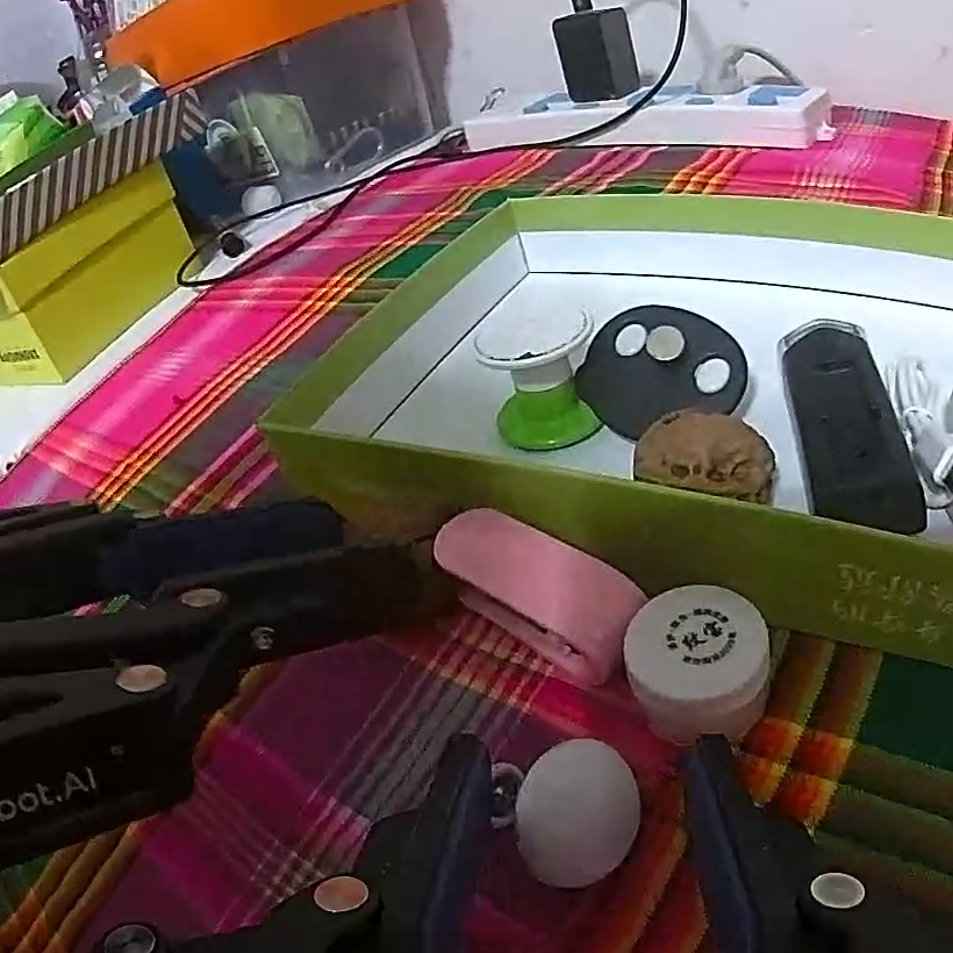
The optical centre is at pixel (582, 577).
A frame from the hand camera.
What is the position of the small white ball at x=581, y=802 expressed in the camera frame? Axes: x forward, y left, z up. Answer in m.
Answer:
0.114, 0.000, -0.037
